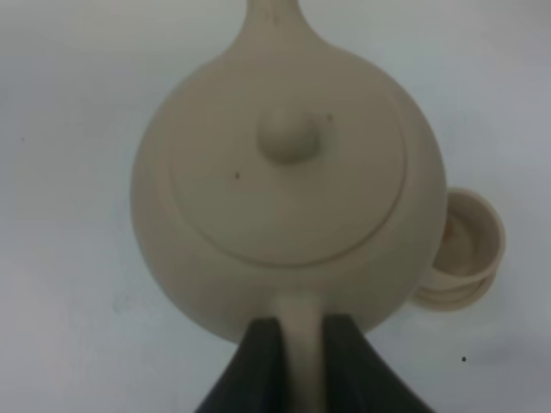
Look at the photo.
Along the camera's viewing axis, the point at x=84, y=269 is 32.4 centimeters out.
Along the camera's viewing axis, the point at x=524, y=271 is 34.8 centimeters out.
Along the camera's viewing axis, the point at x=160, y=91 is 36.3 centimeters out.
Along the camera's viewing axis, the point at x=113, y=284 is 32.3 centimeters out.
